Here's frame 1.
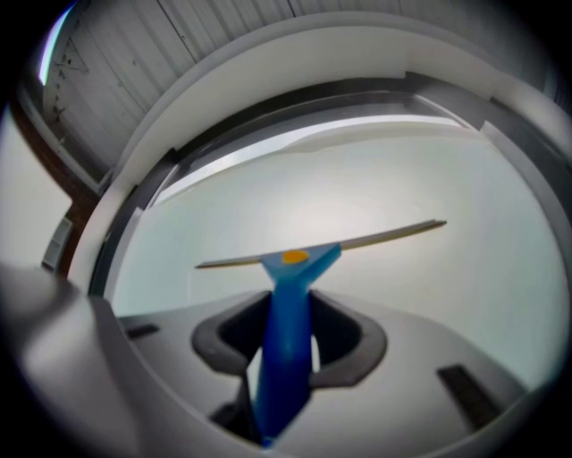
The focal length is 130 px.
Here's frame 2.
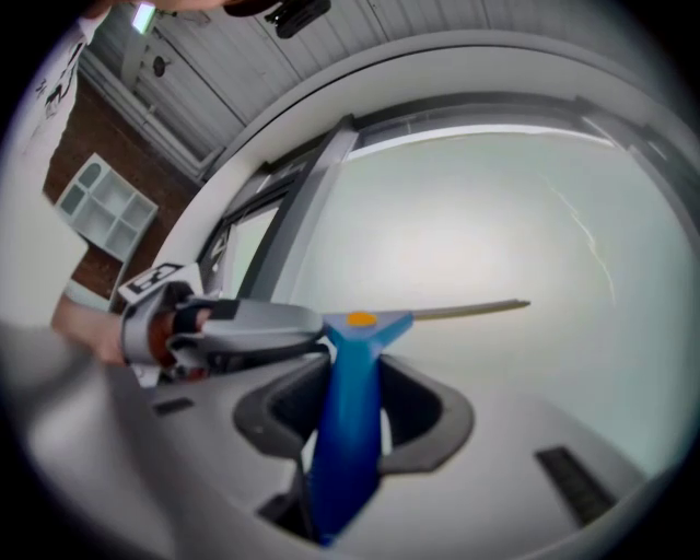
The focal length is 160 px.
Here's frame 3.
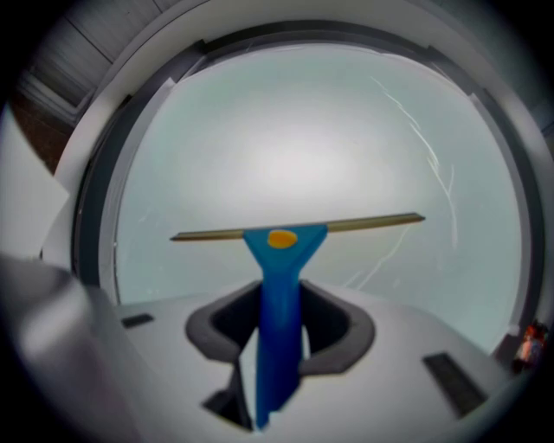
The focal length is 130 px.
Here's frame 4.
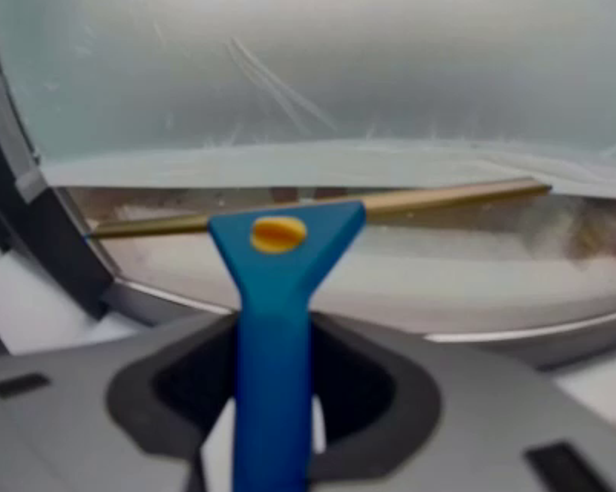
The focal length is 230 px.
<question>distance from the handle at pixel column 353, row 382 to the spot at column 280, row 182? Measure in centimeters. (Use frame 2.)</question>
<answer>87.3 centimeters.</answer>
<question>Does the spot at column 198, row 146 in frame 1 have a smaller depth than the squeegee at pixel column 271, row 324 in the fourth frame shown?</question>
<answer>No.</answer>
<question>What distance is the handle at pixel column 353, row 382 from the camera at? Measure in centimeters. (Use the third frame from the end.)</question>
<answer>8.7 centimeters.</answer>
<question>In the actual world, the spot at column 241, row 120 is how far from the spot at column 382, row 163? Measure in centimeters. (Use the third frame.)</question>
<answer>28.3 centimeters.</answer>
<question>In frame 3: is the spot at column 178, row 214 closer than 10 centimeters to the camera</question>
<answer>No.</answer>
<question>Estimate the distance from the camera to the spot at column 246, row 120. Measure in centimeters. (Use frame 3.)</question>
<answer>22.0 centimeters.</answer>
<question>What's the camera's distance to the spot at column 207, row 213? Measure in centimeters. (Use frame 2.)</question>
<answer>93.8 centimeters.</answer>
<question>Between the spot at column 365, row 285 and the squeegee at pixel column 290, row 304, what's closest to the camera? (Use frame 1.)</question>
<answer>The squeegee at pixel column 290, row 304.</answer>
